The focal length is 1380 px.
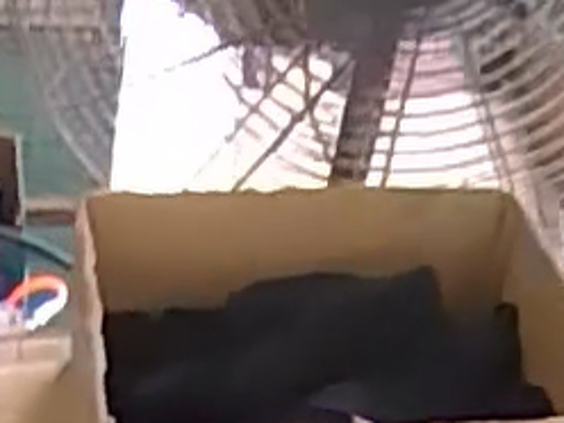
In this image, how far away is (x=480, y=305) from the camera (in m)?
1.02

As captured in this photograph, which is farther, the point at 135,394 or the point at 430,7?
the point at 430,7

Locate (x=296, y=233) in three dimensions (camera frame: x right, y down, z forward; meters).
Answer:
(0.010, 0.016, 1.013)

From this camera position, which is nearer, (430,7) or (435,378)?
(435,378)

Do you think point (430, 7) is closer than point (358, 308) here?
No

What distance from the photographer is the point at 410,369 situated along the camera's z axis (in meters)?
0.99

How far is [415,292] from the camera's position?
1023 mm

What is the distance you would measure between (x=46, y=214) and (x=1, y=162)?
0.33 meters

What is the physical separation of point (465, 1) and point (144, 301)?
37.5cm

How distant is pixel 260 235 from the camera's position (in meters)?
1.01

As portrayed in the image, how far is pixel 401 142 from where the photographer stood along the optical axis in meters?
1.29

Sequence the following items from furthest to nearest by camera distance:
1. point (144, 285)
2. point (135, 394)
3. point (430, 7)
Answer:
point (430, 7) > point (144, 285) > point (135, 394)

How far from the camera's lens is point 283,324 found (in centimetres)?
101.2

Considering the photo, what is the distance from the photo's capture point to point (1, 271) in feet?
6.65

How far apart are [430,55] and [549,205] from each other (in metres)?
0.24

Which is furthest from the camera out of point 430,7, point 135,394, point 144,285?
point 430,7

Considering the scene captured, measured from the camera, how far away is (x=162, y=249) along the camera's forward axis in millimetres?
1023

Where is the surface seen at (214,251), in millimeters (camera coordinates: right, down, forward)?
(-49, 29, 1018)

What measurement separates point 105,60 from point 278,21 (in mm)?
151

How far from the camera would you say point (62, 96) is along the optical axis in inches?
47.13

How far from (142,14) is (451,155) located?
119.7 centimetres

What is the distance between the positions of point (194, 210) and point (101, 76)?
26.0 centimetres

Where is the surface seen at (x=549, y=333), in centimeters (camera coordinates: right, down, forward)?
(18.2, 8.4, 97.5)
